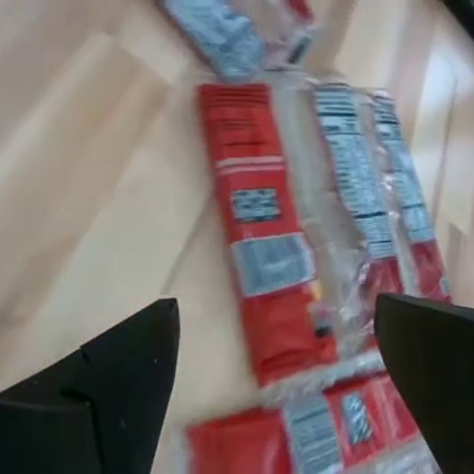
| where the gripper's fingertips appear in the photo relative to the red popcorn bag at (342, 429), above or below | above |
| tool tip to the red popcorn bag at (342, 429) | 134 mm |
